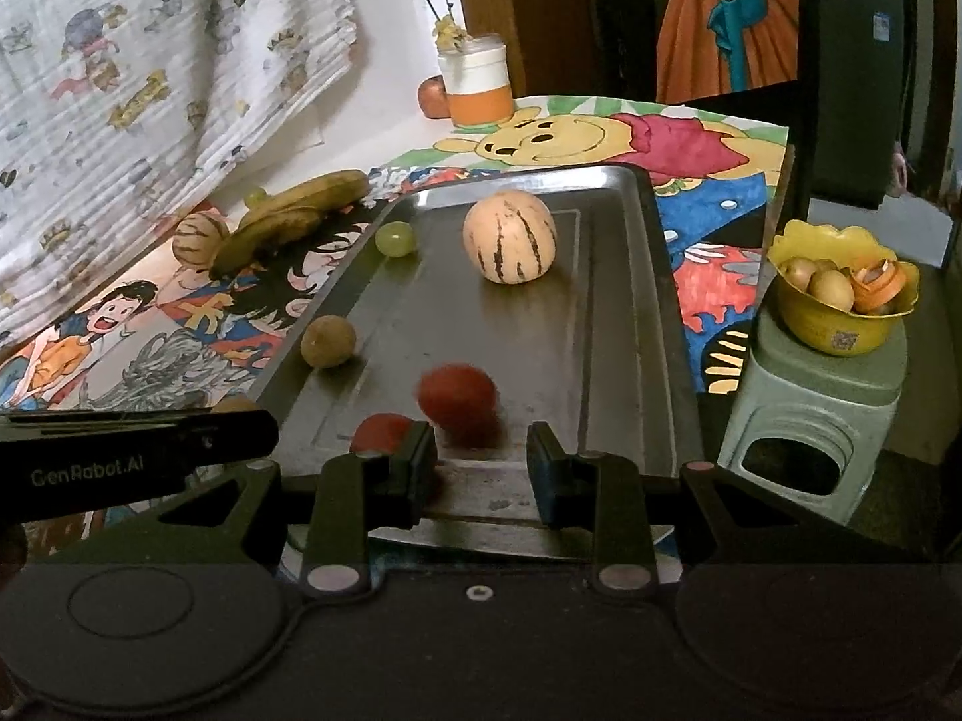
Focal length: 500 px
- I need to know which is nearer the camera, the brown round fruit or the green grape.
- The brown round fruit
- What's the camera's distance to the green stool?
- 51.4 cm
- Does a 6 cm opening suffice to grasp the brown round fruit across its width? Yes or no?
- Yes
